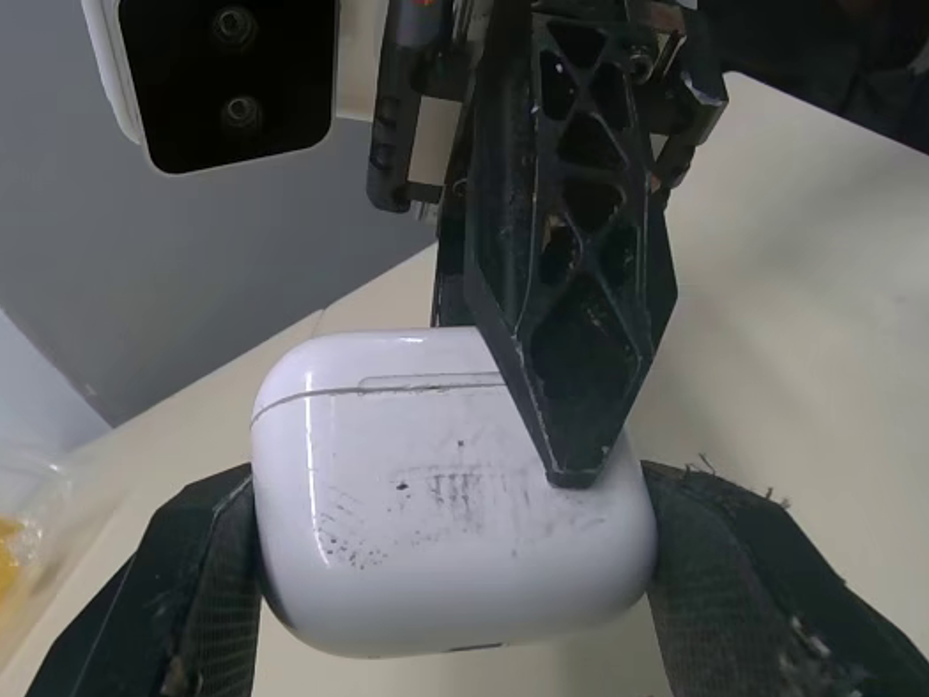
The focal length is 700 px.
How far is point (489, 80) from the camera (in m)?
0.103
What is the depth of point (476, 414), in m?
0.089
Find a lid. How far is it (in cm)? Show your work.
Position in the image: (361, 363)
Opposite edges: (264, 380), (487, 350)
Size in the image = √((487 - 264)² + (380 - 350)²) = 225 px
Physical size ≈ 3.1 cm
Distance = focal length · physical size / size in the image = 700 · 3.1 / 225 = 9.6 cm
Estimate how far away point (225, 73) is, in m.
0.124
